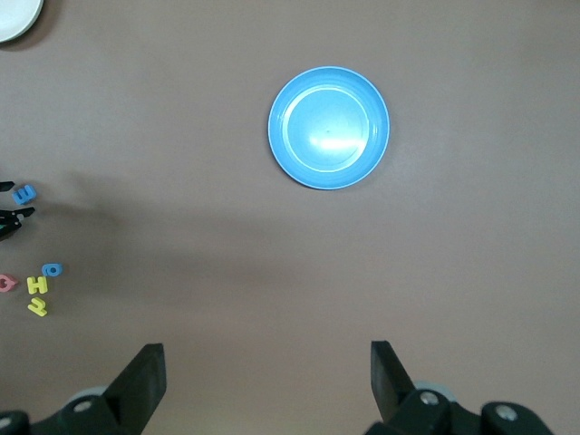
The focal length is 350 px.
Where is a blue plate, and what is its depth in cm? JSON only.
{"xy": [329, 115], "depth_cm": 58.5}
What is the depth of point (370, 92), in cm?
56.9
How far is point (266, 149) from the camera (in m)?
0.60
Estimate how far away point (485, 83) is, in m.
0.57
